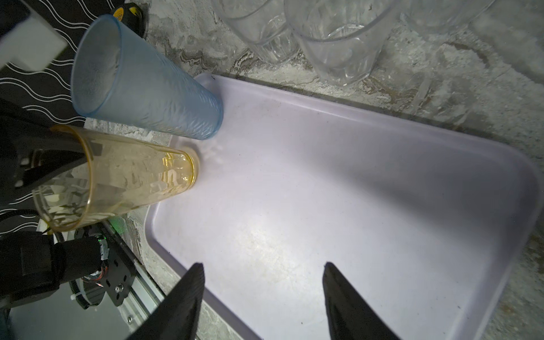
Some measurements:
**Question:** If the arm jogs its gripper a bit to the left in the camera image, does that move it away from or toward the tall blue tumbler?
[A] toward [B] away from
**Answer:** A

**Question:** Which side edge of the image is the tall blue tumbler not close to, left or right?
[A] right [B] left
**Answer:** A

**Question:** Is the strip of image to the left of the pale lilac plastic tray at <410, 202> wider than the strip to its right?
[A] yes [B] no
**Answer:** A

